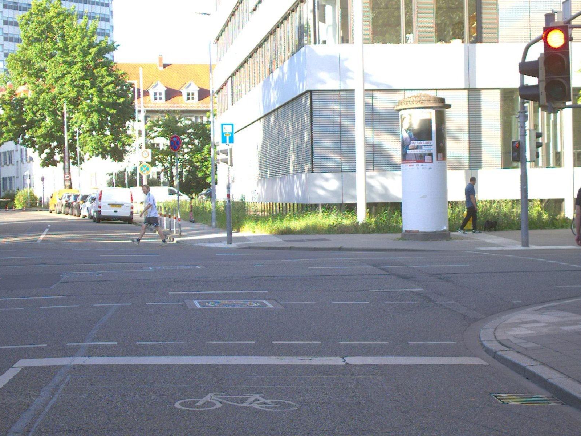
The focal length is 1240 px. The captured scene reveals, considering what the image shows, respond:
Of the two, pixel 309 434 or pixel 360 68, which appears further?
pixel 360 68

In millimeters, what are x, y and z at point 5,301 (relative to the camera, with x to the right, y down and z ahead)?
(-4091, 1194, 17819)

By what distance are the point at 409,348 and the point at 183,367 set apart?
105 inches

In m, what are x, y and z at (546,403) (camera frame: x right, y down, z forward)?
(1.95, 1.40, 9.53)

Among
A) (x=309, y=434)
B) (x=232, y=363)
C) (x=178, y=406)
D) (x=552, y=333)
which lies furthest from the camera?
(x=552, y=333)

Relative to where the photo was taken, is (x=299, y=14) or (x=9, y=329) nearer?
(x=9, y=329)

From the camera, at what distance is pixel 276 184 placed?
62.0 metres

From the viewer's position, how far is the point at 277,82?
59498 mm

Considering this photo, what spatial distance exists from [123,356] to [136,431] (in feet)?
12.1

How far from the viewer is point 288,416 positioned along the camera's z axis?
8.73 m

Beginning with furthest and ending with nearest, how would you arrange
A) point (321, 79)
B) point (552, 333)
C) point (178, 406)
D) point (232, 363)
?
point (321, 79), point (552, 333), point (232, 363), point (178, 406)

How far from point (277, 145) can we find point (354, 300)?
1772 inches

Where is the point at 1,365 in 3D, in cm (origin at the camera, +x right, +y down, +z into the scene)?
(-263, 133, 1128)

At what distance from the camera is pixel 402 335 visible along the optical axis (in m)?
13.5

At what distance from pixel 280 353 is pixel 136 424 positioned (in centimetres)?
375

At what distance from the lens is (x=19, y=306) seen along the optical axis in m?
17.0

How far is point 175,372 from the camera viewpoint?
35.3 feet

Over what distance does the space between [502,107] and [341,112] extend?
6.29 m

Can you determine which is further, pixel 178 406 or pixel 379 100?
pixel 379 100

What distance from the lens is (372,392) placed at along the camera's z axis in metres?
9.87

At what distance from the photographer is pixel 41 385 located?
32.9 feet

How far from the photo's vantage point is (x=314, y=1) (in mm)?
49286

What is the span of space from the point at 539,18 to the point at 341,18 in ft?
25.0
